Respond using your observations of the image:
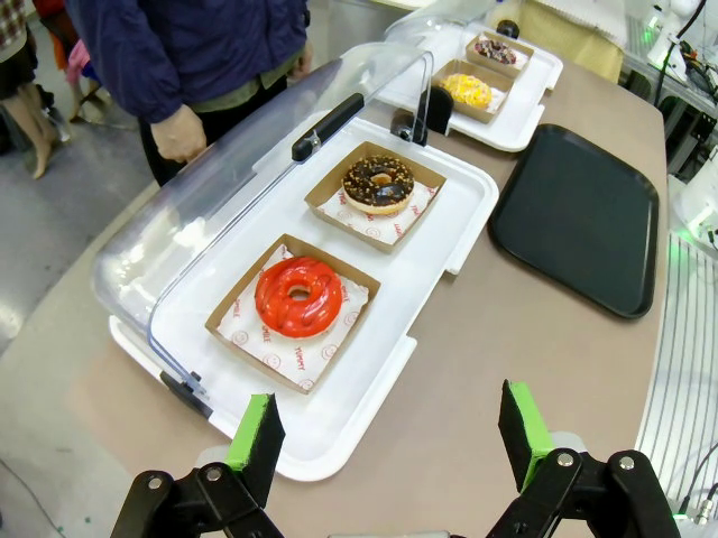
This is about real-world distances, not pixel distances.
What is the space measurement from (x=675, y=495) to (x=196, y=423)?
728 mm

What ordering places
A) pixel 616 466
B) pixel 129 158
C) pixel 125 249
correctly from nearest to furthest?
pixel 616 466 < pixel 125 249 < pixel 129 158

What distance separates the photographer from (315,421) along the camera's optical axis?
38.5cm

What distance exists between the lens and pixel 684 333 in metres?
0.63

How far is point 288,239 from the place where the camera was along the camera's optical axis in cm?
45.9

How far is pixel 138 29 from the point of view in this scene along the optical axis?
0.39 meters

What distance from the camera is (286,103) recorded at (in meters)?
0.36

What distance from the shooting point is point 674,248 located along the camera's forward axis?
2.416ft

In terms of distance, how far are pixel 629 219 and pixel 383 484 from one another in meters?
0.56

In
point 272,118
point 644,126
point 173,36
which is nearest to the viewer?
point 272,118

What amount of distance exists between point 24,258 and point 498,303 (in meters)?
2.05

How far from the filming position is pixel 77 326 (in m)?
1.28

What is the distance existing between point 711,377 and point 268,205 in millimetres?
869

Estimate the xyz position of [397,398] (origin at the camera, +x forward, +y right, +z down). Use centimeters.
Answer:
(40.6, 3.2, 11.2)

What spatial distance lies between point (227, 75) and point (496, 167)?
1.491 ft

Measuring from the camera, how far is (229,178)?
0.31m

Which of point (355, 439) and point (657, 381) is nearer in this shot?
point (355, 439)

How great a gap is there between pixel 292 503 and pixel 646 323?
0.50m

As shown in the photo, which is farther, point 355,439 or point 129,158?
point 129,158

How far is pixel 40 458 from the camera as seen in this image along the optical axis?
3.320 feet

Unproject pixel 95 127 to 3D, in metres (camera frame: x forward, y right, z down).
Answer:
(1.894, -1.610, -0.968)

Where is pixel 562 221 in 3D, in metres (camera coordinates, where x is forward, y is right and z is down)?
(0.546, 0.289, -0.102)

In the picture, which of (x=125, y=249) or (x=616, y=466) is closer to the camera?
(x=616, y=466)
